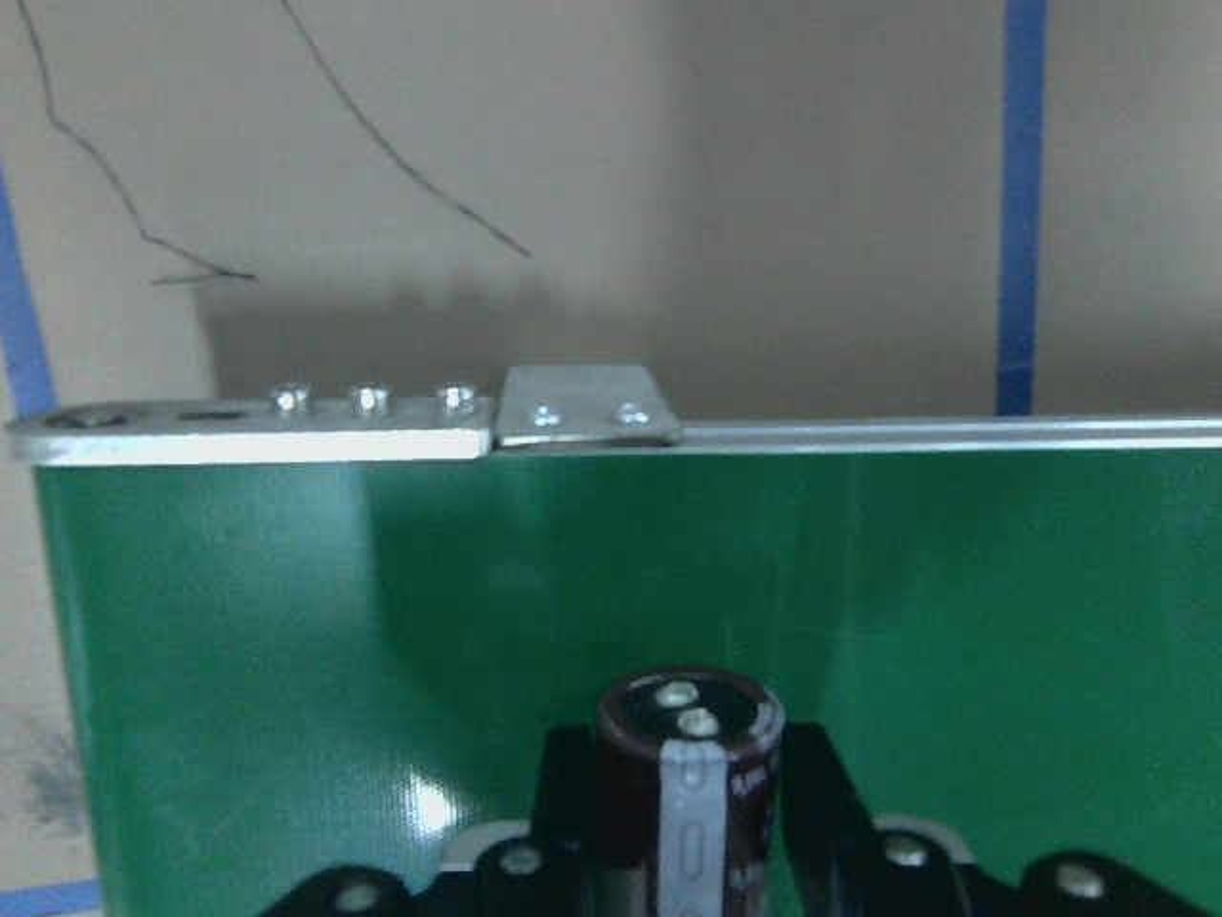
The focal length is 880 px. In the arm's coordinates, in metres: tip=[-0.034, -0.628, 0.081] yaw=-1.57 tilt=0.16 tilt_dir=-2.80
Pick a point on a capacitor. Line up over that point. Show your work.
Capacitor: pixel (673, 734)
Spot straight below the gripper: (684, 778)
Offset right in the image ≈ -0.005 m
Offset up in the image ≈ 0.022 m
Image right, in the arm's axes = (cos(yaw), sin(yaw)) = (cos(-1.57), sin(-1.57)) = (0.001, -1.000)
Image up, in the arm's axes = (-sin(yaw), cos(yaw)) = (1.000, 0.001)
Move = offset right · image right + offset up · image up = -0.005 · (0.001, -1.000) + 0.022 · (1.000, 0.001) = (0.022, 0.005) m
Target = tip + move = (-0.034, -0.628) + (0.022, 0.005) = (-0.012, -0.623) m
Distance to move = √(0.022² + 0.005²) = 0.023 m
Lined up before moving (within 0.02 m)? 0.023 ≥ 0.02, so no
